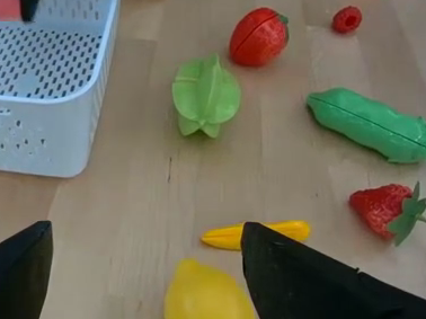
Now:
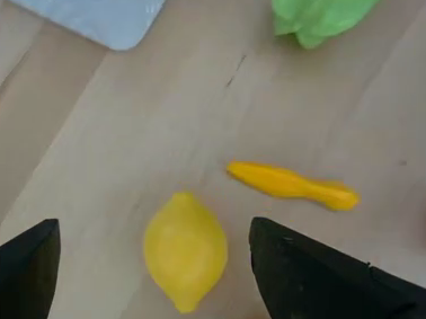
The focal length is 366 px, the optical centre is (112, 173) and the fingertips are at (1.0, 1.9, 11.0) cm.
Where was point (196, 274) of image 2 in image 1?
out of view
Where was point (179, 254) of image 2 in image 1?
[211, 315]
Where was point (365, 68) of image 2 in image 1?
[253, 143]
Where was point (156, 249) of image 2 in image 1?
out of view
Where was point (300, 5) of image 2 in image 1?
[198, 107]
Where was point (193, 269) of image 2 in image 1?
out of view
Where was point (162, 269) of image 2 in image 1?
out of view
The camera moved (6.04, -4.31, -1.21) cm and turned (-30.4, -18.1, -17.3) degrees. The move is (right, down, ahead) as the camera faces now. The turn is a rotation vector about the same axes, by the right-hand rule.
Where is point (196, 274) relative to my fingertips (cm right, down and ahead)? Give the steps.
Match in image 1: out of view, so can't triangulate
Depth ≈ 17.8 cm
Right of the camera = (x − centre x) × depth / focal length = (196 − 112) × 17.8 / 366 = 4.1 cm
Down from the camera = (y − centre y) × depth / focal length = (274 − 173) × 17.8 / 366 = 4.9 cm
From the fingertips = (right, down, depth) − fingertips = (4.1, 4.9, 17.8) − (1.0, 1.9, 11.0) = (3.1, 3.0, 6.8) cm
Between the fingers? no
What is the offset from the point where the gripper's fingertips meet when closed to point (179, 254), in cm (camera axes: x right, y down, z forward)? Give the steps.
Match in image 1: (211, 315)
Lens distortion: small
Without the rotation = (211, 315) rotated by (30.4, 18.1, 17.3) degrees = (316, 162)
Shift in x = 316 − 179 = 137 px
Pixels from centre = 316 − 112 = 204 px
Depth = (focal length × move right − pixels from centre × move ahead) / shift = (366 × 6.04 − 204 × (-1.21)) / 137 = (2210.64 − (-246.84)) / 137 = 2457.48 / 137 = 17.9 cm
Right of the camera = (x − centre x) × depth / focal length = (179 − 112) × 17.9 / 366 = 3.3 cm
Down from the camera = (y − centre y) × depth / focal length = (254 − 173) × 17.9 / 366 = 4.0 cm
From the fingertips = (right, down, depth) − fingertips = (3.3, 4.0, 17.9) − (1.0, 1.9, 11.0) = (2.3, 2.1, 6.9) cm
Between the fingers? no
